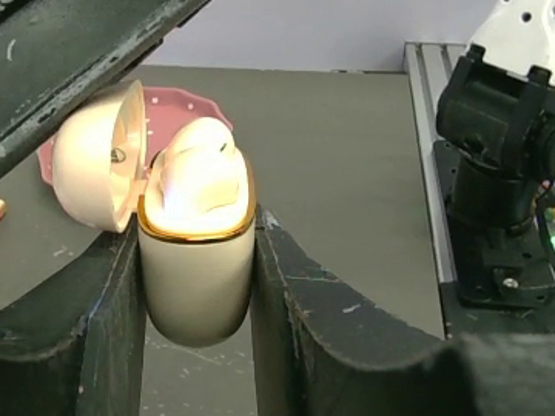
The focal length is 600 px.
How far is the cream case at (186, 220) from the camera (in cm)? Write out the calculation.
Physical size ~ 5.0 cm
Edges: (91, 98), (248, 300)
Apparent size = sqrt((248 - 91)**2 + (300 - 98)**2) = 256 px
Depth = focal length * physical size / apparent size = 600 * 5.0 / 256 = 11.7 cm
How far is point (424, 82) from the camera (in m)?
0.695
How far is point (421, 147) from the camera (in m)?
0.601
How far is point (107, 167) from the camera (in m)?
0.107
